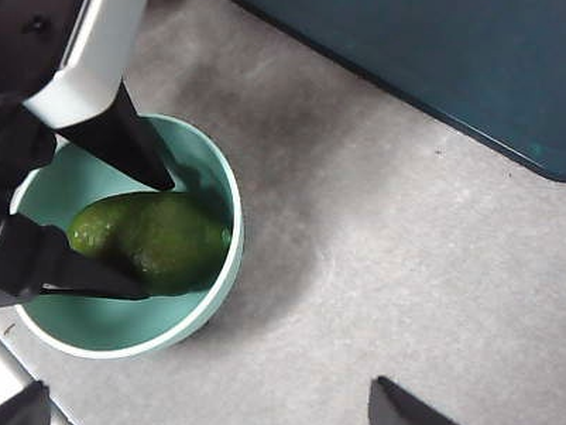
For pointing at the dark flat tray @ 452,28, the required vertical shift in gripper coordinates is up.
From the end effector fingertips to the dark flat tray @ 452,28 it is 11.1 in.
